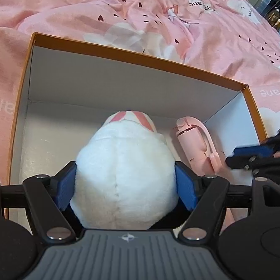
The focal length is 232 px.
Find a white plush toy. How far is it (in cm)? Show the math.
Pixel: (122, 151)
Edge pixels: (76, 169), (174, 171)
Apparent size = √((174 − 76)² + (171 − 169)²) = 98 px
Actual size ≈ 5.7 cm
Depth = focal length × actual size ÷ apparent size = 232 × 5.7 ÷ 98 = 13.5 cm
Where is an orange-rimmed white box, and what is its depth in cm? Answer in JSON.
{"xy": [126, 56], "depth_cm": 24.8}
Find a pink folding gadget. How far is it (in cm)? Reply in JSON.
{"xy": [194, 142], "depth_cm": 31.6}
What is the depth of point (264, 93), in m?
0.42
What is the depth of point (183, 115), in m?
0.37
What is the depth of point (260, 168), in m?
0.21
